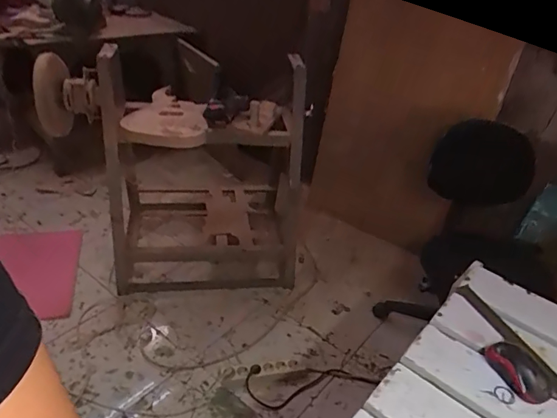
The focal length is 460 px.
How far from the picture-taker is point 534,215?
71.27 inches

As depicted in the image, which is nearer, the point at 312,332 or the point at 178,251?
the point at 312,332

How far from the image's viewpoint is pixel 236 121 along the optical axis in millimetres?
1795

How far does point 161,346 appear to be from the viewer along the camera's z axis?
1.64 metres

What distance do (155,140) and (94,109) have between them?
0.749ft

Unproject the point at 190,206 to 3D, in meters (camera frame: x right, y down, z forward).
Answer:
(-0.419, -0.010, 2.211)

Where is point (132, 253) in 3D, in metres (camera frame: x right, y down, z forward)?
(-0.566, 0.173, 1.797)

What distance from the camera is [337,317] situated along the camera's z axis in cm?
180.9

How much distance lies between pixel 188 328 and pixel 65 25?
151.4 cm

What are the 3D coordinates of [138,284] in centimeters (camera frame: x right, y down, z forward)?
(-55.3, 29.8, 184.0)

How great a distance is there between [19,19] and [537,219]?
100.56 inches

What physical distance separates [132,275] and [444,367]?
143.5 centimetres

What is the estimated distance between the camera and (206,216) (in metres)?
2.11

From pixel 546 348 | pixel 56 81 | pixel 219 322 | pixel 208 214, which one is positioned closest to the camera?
pixel 546 348

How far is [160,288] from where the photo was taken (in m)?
1.85

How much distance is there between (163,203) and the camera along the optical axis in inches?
86.55

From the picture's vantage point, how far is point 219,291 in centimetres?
182.3

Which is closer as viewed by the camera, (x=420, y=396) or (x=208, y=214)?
(x=420, y=396)

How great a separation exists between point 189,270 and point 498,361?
1.38 meters

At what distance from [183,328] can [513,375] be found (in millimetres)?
1264

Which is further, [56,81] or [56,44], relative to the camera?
[56,44]

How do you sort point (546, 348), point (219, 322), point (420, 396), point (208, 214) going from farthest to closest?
point (208, 214) → point (219, 322) → point (546, 348) → point (420, 396)

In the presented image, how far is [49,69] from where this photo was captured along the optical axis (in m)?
1.44
